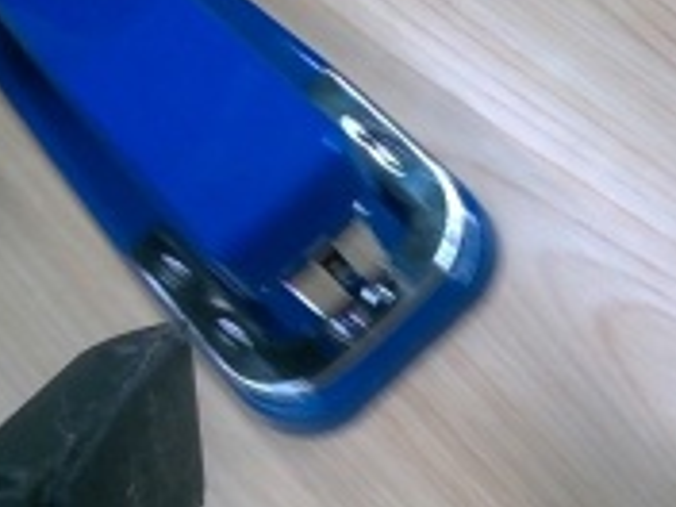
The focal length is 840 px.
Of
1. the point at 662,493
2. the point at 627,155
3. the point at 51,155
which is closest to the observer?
the point at 662,493

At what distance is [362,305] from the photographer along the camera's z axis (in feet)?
0.506

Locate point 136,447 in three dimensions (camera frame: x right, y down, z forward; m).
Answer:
(-0.019, 0.018, 0.080)

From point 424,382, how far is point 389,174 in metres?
0.041

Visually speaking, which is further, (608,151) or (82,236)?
(82,236)

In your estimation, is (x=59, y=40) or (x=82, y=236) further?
(x=82, y=236)

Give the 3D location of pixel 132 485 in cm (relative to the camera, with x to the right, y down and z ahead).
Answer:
(-1.9, 2.2, 7.9)

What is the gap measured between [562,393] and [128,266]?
9.3 centimetres

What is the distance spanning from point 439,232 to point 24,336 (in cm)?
9.0

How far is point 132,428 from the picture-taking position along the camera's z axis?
0.262 ft

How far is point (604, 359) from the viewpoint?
0.147 meters

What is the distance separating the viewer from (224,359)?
6.27 inches

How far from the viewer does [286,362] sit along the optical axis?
155 mm

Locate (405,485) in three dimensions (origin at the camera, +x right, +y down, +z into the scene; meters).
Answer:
(0.012, 0.042, 0.149)

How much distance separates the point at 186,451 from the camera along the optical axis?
0.093 metres

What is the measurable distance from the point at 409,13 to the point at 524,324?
0.075 metres

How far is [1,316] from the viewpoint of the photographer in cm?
18.5

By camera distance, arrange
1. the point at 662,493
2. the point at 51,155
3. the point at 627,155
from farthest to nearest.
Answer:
1. the point at 51,155
2. the point at 627,155
3. the point at 662,493

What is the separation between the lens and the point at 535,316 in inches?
6.04

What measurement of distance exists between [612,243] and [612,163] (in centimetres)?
1.7

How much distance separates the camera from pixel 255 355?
158 mm

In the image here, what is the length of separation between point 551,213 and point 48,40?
0.095m
